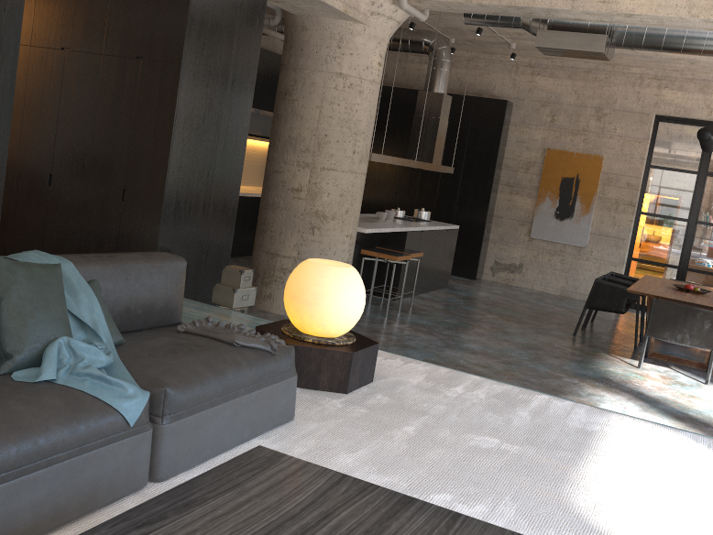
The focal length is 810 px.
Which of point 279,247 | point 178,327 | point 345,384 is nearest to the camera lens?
point 178,327

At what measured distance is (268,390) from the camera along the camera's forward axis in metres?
3.53

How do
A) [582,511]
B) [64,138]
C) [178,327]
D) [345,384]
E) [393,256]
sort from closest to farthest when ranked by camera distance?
[582,511] < [178,327] < [345,384] < [64,138] < [393,256]

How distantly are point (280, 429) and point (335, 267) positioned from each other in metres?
1.09

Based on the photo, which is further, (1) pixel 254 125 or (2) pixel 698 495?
(1) pixel 254 125

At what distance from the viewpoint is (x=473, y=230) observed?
13.6m

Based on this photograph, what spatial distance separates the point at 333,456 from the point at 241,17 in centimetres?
401

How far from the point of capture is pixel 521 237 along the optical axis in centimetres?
1370

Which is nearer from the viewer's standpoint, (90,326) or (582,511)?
(90,326)

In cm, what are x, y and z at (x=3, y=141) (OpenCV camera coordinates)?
(-193, -69, 440)

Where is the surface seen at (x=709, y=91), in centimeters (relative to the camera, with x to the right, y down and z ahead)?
(538, -269, 1240)

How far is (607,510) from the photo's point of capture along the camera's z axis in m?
3.35

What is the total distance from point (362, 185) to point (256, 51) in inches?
93.4

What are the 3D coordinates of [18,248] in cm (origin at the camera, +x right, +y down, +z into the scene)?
(-270, -15, 646)

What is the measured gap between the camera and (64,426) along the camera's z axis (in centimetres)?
244

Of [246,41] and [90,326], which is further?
[246,41]

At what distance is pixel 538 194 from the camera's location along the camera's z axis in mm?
13512

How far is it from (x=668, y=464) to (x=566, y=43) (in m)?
4.86

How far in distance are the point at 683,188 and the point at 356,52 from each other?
709cm

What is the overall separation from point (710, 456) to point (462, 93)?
10.4 meters

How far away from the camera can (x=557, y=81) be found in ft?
43.7

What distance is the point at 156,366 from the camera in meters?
3.01

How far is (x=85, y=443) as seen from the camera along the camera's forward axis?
252cm
